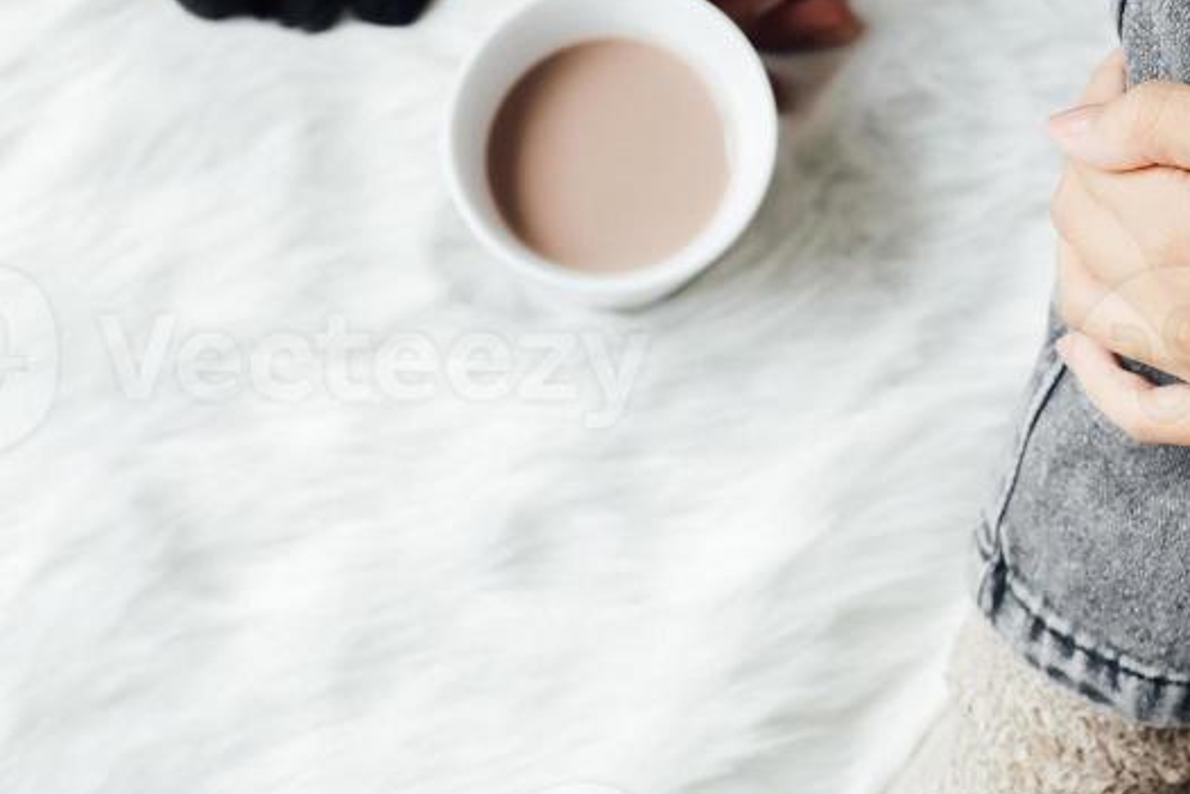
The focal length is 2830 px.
The photo places the white ceramic mug at (652, 30) at a depth of 72.5 cm.
